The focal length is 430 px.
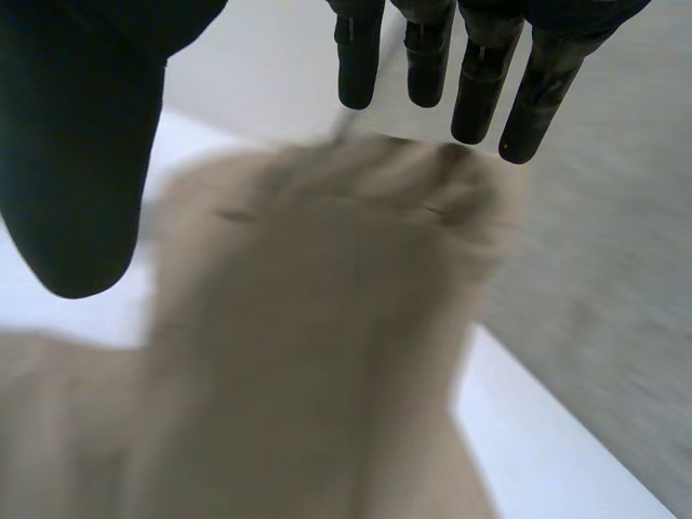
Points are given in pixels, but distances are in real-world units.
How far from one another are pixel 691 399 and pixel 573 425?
12.8 centimetres

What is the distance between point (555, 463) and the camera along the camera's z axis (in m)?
0.42

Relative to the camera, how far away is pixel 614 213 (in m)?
0.56

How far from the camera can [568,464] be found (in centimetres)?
43.8

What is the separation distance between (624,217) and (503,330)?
8.81 inches

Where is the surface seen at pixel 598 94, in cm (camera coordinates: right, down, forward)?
(36.4, -22.9, 59.9)

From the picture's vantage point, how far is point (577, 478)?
16.80 inches

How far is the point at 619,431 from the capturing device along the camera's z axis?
20.64 inches

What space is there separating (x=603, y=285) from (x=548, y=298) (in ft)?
0.24

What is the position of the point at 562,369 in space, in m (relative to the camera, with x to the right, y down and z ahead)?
(0.301, 0.155, 0.578)

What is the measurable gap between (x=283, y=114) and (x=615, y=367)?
26.64 inches

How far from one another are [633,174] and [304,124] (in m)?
0.56

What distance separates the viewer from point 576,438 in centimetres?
49.4

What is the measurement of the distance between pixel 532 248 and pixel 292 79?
0.52 metres

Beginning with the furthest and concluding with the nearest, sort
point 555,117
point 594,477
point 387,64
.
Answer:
point 387,64 → point 555,117 → point 594,477

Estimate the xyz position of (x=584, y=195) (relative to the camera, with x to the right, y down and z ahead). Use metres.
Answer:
(0.339, -0.085, 0.592)

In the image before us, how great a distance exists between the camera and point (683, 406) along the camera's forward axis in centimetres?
48.7

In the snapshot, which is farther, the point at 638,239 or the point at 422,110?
the point at 422,110

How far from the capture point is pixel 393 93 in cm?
86.8

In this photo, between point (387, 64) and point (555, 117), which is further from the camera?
point (387, 64)

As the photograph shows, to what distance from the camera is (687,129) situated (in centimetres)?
52.3

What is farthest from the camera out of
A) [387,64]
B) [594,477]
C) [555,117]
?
[387,64]

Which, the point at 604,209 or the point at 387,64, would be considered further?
the point at 387,64
